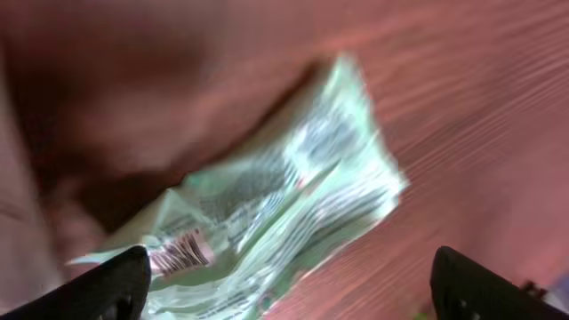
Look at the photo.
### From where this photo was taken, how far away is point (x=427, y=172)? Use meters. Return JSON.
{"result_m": 0.192}

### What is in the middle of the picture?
It is a crumpled, shiny, pale green and white plastic wrapper or packet.

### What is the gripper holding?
Nothing that can be seen.

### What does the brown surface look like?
It is reddish-brown with blurry streaks, like wood grain.

